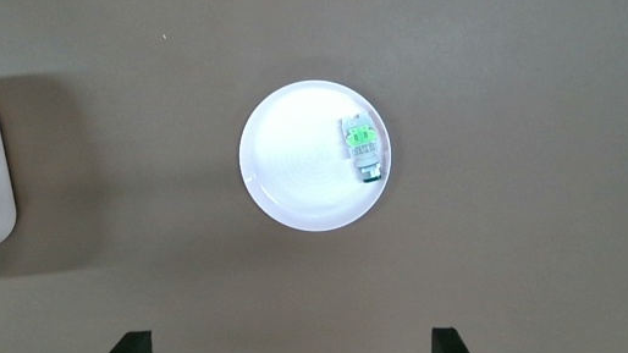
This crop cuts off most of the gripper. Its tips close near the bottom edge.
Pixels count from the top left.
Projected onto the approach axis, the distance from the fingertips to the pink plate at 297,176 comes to 43 centimeters.
